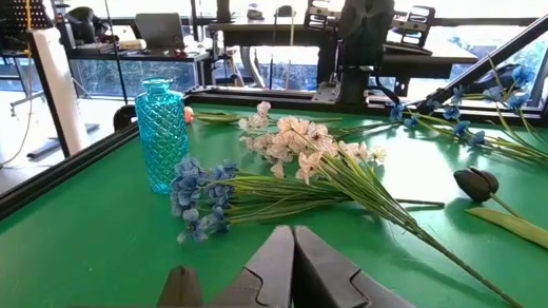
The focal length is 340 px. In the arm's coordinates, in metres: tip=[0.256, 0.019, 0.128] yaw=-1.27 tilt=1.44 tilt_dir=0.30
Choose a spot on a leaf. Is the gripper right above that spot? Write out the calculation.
Leaf: pixel (517, 226)
Spot straight below the gripper: below the image
Offset right in the image ≈ 0.251 m
Offset up in the image ≈ 0.196 m
Image right, in the arm's axes = (cos(yaw), sin(yaw)) = (cos(-1.27), sin(-1.27)) = (0.296, -0.955)
Image up, in the arm's axes = (-sin(yaw), cos(yaw)) = (0.955, 0.296)
Move = offset right × image right + offset up × image up = 0.251 × (0.296, -0.955) + 0.196 × (0.955, 0.296) = (0.261, -0.182) m
New position = tip + move = (0.256, 0.019) + (0.261, -0.182) = (0.517, -0.163) m
Length of the move = √(0.261² + (-0.182)²) = 0.318 m
Lined up (within 0.02 m)? 0.318 ≥ 0.02, so no
